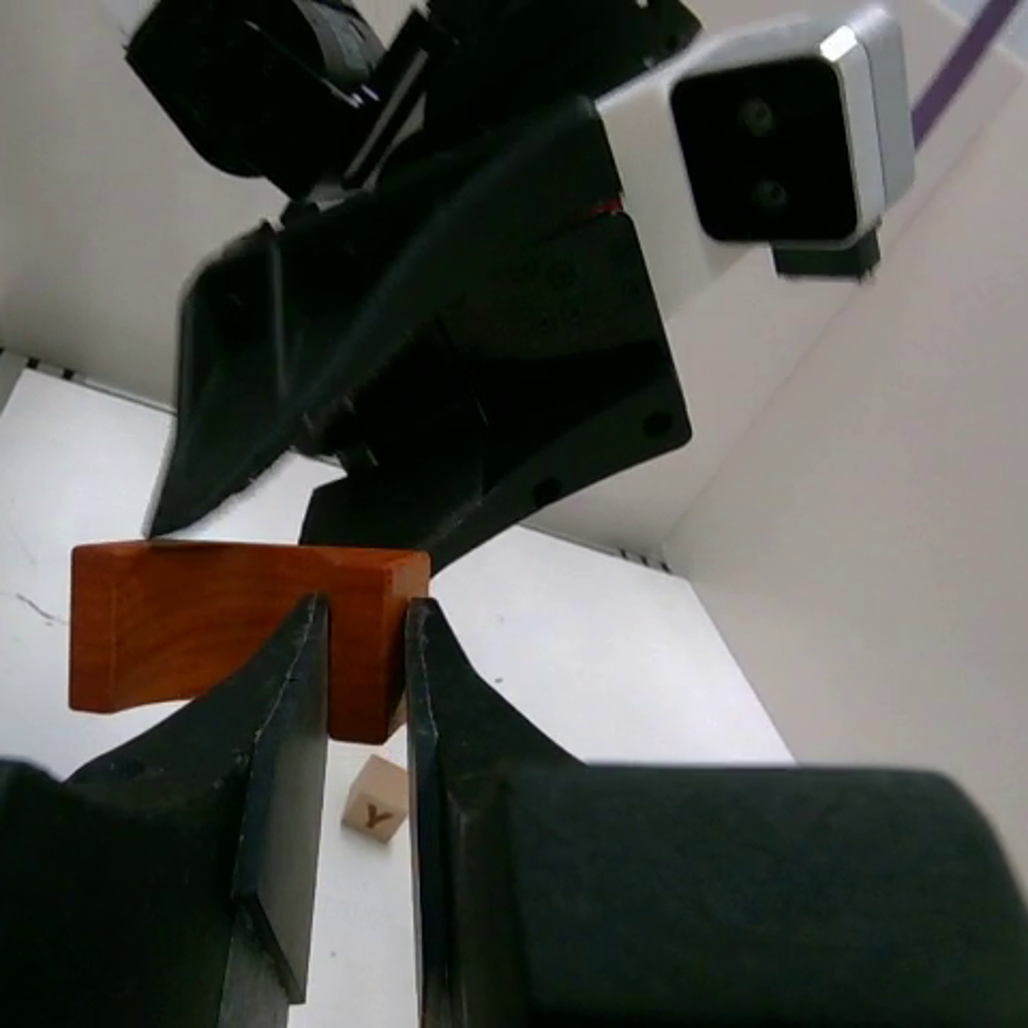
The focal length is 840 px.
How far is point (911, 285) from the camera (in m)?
0.750
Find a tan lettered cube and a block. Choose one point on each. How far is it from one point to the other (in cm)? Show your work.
Tan lettered cube: at (378, 797), depth ≈ 46.0 cm
Block: at (191, 622), depth ≈ 16.2 cm
Offset across the image ≈ 14.0 cm
Depth offset = 46.0 - 16.2 = 29.8 cm
Total distance = √(offset across the image² + depth offset²) = √(14.0² + 29.8²) = 32.9 cm
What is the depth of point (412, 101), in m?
0.238
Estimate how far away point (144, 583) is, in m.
0.157
